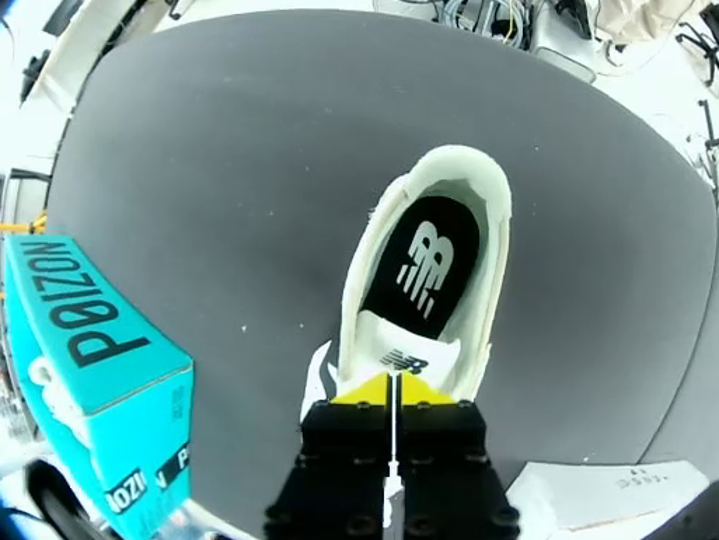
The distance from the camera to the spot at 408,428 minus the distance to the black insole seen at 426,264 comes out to -0.108 meters.
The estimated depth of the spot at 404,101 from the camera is 0.228 meters.
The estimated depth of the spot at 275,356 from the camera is 0.257 meters.
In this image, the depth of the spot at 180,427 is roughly 0.259 meters.
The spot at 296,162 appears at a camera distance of 0.247 meters.
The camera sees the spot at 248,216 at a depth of 0.257 meters.
